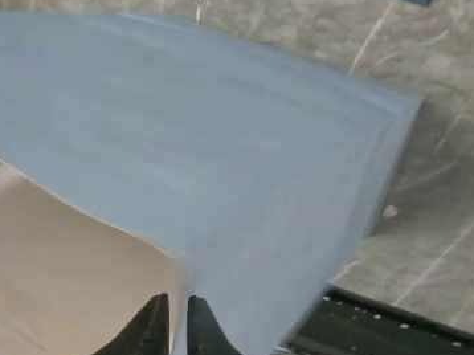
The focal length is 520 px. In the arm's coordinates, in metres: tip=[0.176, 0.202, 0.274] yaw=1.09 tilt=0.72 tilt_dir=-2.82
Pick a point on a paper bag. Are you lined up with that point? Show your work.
Paper bag: pixel (103, 174)
Where the gripper would land if lowered vertically: (239, 262)
Offset right in the picture ≈ -0.034 m
Offset up in the picture ≈ 0.033 m
Picture right, in the arm's axes = (cos(yaw), sin(yaw)) = (cos(1.09), sin(1.09)) = (0.462, 0.887)
Picture up, in the arm's axes = (-sin(yaw), cos(yaw)) = (-0.887, 0.462)
Move = offset right × picture right + offset up × picture up = -0.034 × (0.462, 0.887) + 0.033 × (-0.887, 0.462) = (-0.045, -0.015) m
Target = tip + move = (0.176, 0.202) + (-0.045, -0.015) = (0.131, 0.187) m
Distance to move = √((-0.045)² + (-0.015)²) = 0.047 m
Lined up (within 0.02 m)? 0.047 ≥ 0.02, so no
